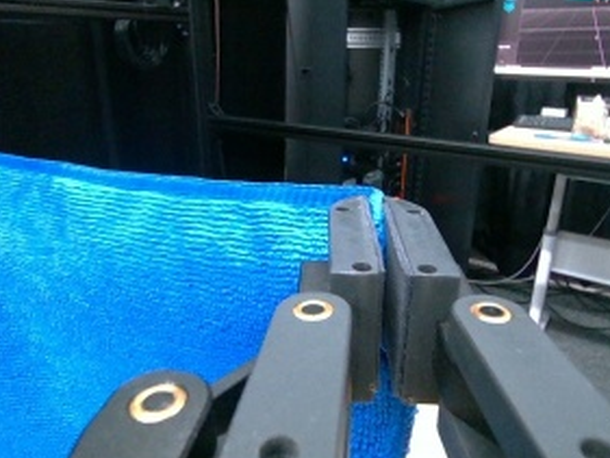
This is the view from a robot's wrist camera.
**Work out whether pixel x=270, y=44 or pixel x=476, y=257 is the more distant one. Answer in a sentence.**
Pixel x=476, y=257 is more distant.

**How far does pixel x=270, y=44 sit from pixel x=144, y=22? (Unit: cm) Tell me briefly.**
Approximately 37 centimeters.

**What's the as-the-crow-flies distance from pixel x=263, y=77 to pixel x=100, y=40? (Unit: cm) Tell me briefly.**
About 45 centimeters apart.

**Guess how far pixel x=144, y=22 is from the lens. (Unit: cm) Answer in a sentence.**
Its depth is about 138 centimeters.

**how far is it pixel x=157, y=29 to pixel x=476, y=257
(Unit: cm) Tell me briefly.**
Approximately 157 centimeters.

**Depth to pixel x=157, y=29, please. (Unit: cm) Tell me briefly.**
Close to 143 centimeters.

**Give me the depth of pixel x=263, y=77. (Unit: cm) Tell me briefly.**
Approximately 144 centimeters.

